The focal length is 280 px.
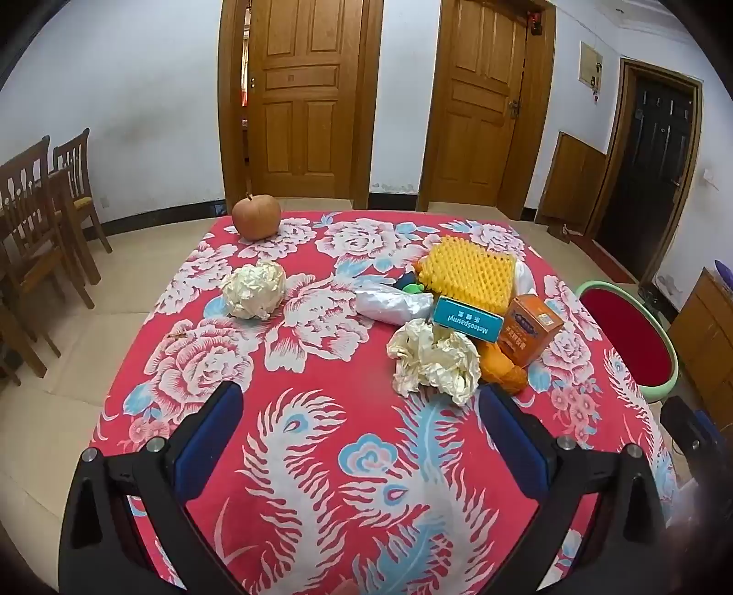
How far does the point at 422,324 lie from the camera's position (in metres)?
0.200

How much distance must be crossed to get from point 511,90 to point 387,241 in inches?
90.80

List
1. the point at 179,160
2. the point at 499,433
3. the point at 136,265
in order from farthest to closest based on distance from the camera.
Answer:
the point at 179,160 → the point at 136,265 → the point at 499,433

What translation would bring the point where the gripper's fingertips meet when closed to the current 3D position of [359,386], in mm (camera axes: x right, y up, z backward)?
(-2, -29, -80)

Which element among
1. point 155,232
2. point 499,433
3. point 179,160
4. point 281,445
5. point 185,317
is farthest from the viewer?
point 155,232

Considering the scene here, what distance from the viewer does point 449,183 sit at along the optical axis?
2065 mm

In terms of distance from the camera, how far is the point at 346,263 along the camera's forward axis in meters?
0.341

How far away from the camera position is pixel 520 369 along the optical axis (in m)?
0.191

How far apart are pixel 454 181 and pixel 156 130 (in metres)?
2.276

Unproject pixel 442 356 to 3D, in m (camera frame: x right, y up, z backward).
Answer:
(0.055, -0.037, -0.186)

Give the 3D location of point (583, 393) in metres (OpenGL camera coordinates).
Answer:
(0.217, -0.090, -0.203)

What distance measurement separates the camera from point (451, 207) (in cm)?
208.5

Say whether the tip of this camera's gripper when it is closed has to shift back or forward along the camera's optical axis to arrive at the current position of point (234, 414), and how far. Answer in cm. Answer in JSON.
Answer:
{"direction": "back", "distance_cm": 3.2}

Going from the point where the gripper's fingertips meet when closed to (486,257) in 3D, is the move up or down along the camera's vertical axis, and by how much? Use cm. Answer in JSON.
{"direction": "up", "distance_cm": 8.2}

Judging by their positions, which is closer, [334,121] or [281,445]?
[281,445]

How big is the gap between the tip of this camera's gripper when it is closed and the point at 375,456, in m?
0.076

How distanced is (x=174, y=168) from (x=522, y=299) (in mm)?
2080

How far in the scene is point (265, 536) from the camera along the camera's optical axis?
0.115 meters

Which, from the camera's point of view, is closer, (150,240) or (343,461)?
(343,461)

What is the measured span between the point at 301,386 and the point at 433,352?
10.2 centimetres

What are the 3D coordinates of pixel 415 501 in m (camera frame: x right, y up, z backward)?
(0.033, -0.124, -0.141)

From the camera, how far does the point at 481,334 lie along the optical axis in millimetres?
182

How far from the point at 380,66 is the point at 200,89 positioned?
3.663 feet

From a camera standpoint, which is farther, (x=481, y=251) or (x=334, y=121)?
(x=334, y=121)

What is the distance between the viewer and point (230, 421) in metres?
0.093

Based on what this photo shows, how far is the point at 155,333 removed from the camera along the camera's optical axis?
22.8cm

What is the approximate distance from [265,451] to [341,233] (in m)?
0.319
